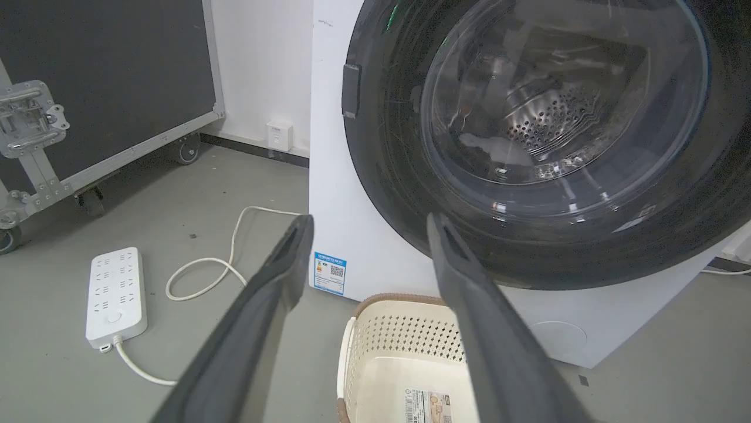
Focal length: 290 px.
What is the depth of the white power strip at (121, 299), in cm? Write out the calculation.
Physical size ≈ 10.7 cm
Opposite edges: (88, 302), (144, 297)
Size in the image = √((144 - 88)² + (302 - 297)²) = 56 px
Distance from the camera = focal length × physical size / size in the image = 290 × 10.7 / 56 = 55.4 cm
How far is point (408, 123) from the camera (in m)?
0.380
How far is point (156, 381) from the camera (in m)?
0.475
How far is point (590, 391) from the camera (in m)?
0.549
